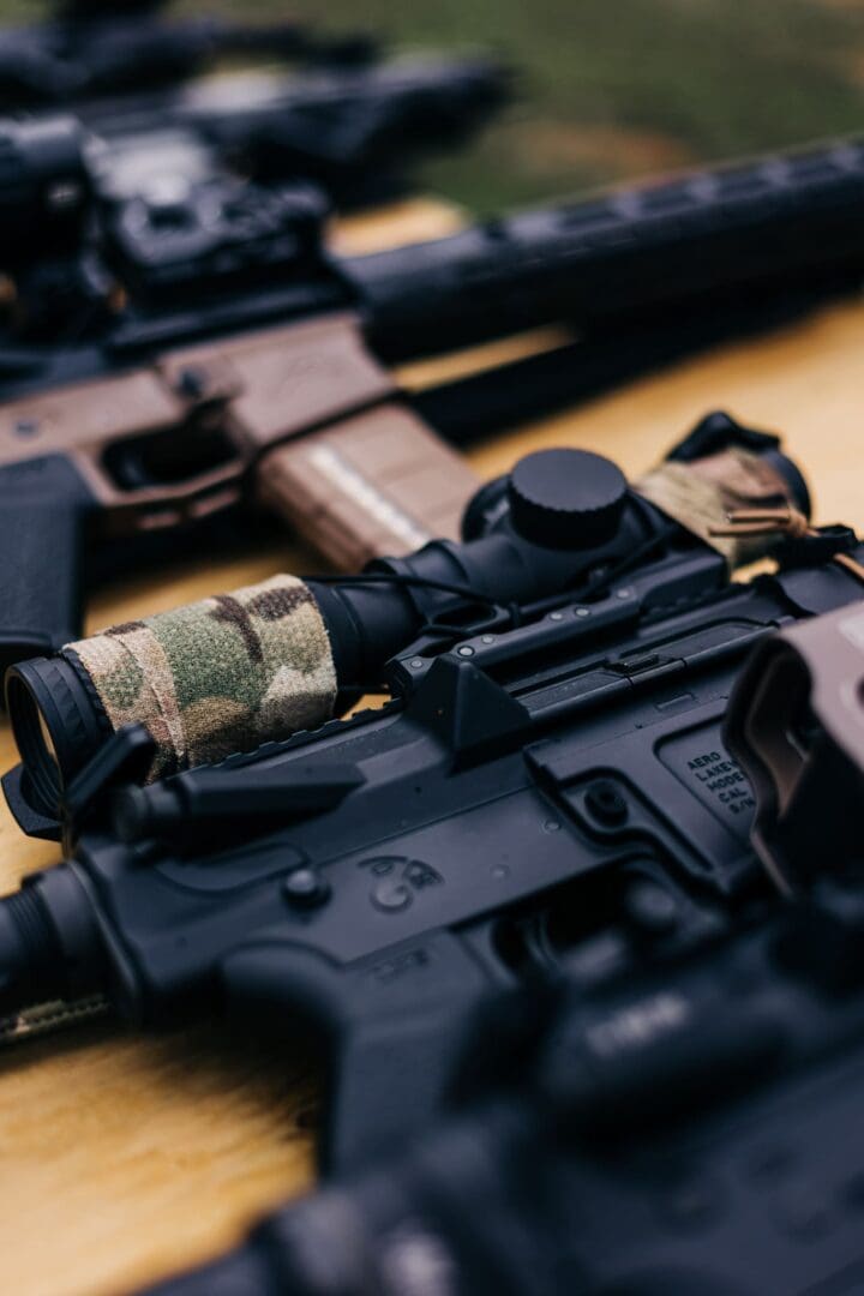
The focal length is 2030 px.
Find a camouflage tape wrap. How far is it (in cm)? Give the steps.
Position in the image: (216, 671)
Edges: (97, 693), (330, 651)
Span in pixels = sqrt((330 - 97)^2 + (693 - 651)^2) = 237 px
Physical span: about 6.1 cm
Distance from the camera = focal length * physical span / span in pixels = 2030 * 6.1 / 237 = 52.2 cm
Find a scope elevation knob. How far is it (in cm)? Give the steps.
Position in the image: (567, 498)
Edges: (509, 496), (623, 501)
Span in pixels = sqrt((623 - 509)^2 + (501 - 496)^2) = 114 px
Physical span: about 3.2 cm
Distance from the camera = focal length * physical span / span in pixels = 2030 * 3.2 / 114 = 57.0 cm
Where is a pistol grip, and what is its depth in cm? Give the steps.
Position in the image: (371, 1030)
Edges: (237, 952), (456, 1079)
Span in pixels = sqrt((456 - 237)^2 + (1079 - 952)^2) = 253 px
Physical span: about 5.6 cm
Distance from the camera = focal length * physical span / span in pixels = 2030 * 5.6 / 253 = 44.9 cm
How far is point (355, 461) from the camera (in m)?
0.682
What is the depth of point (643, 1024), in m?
0.393
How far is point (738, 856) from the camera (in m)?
0.476
